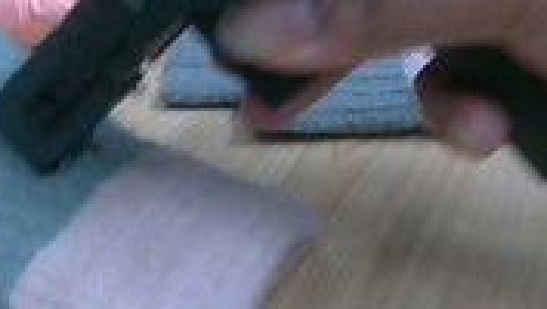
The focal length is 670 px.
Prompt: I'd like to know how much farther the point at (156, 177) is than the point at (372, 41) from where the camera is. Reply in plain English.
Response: Seen from the camera, the point at (156, 177) lies further off than the point at (372, 41) by about 5.5 cm.

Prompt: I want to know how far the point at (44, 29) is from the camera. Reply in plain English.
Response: The point at (44, 29) is at a depth of 29.3 cm.

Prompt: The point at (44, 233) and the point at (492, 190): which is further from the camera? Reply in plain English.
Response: Given the point at (44, 233) and the point at (492, 190), the farther one from the lens is the point at (492, 190).

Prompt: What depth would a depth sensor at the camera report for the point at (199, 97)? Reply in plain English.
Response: The distance from the camera to the point at (199, 97) is 27.5 cm.

